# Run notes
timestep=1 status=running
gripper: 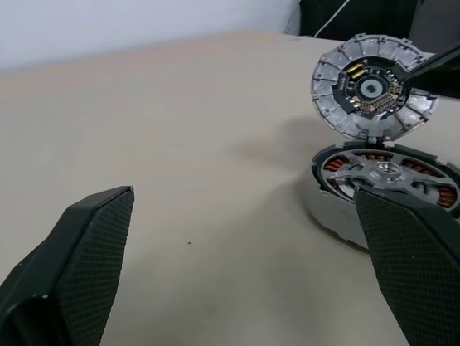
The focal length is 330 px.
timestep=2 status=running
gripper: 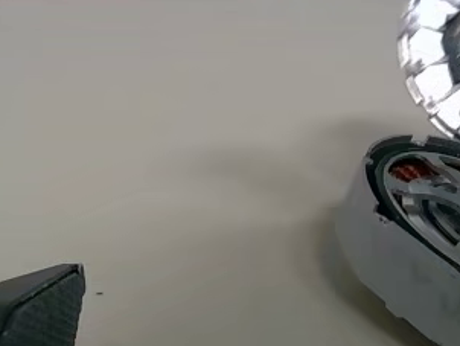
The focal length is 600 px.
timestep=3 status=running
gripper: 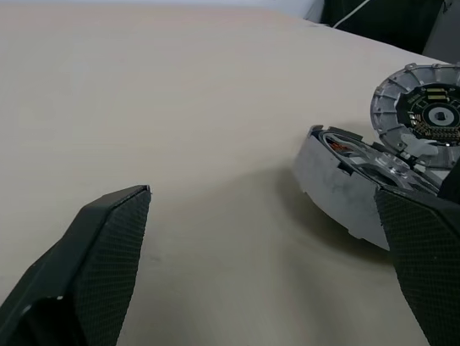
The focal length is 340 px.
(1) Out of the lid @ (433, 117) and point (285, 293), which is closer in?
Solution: point (285, 293)
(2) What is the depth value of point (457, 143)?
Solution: 7.6 inches
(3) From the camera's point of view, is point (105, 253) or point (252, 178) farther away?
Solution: point (252, 178)
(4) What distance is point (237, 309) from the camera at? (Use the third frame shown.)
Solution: 5.0 inches
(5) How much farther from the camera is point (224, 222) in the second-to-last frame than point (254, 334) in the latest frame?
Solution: 3.9 inches
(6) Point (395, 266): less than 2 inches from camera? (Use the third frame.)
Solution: no
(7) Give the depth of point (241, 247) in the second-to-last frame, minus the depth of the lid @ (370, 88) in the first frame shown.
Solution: -1.5 inches
